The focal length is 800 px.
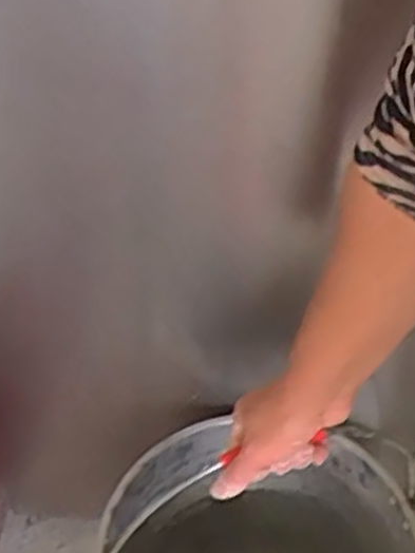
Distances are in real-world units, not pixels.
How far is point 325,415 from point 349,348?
8.4 cm

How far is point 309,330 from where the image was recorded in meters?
0.554

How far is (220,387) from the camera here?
3.035 ft

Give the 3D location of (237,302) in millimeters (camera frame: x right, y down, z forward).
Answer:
(34, 28, 893)

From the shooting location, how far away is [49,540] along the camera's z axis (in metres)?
1.216

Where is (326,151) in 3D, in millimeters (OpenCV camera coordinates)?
(136, -143, 889)

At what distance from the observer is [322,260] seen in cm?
92.1

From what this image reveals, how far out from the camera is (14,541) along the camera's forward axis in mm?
1207

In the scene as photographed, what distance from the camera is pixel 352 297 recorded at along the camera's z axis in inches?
20.62

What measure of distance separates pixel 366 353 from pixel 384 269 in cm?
7.6

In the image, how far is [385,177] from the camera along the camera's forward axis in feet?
1.457

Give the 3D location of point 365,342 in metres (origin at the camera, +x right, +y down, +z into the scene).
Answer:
(0.110, 0.045, 0.547)

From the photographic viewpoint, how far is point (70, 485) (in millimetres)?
1184

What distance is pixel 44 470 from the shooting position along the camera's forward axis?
1169 mm

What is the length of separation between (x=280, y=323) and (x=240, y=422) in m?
0.281
